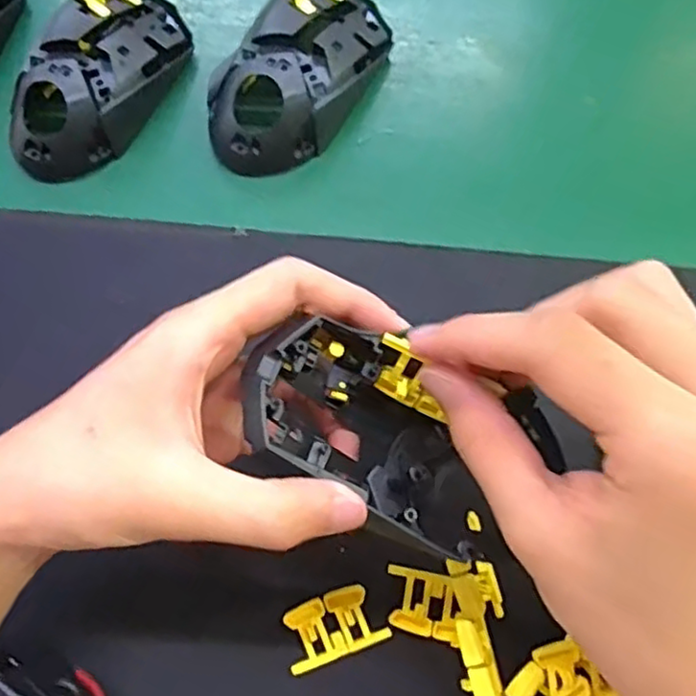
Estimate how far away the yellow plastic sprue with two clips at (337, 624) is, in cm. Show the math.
Endpoints: (290, 670), (390, 628)
Actual size ≈ 4.6 cm
Apparent size = √((390 − 290)² + (670 − 628)²) = 108 px
Focal length ≈ 670 px
Distance from the camera = focal length × actual size ÷ apparent size = 670 × 4.6 ÷ 108 = 28.5 cm
